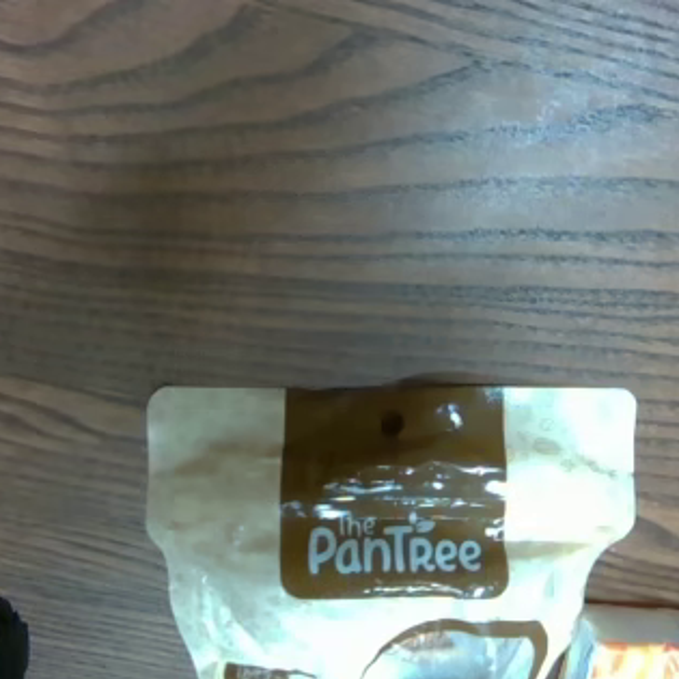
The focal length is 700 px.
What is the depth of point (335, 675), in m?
0.232
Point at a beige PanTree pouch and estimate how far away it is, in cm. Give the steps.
Pixel: (384, 520)
Edge pixels: (171, 580), (585, 580)
Apparent span = 585 − 171 = 414 px
Physical span ≈ 13.4 cm
Depth = focal length × physical span ÷ apparent span = 700 × 13.4 ÷ 414 = 22.7 cm
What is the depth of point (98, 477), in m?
0.232
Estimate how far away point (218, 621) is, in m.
0.229
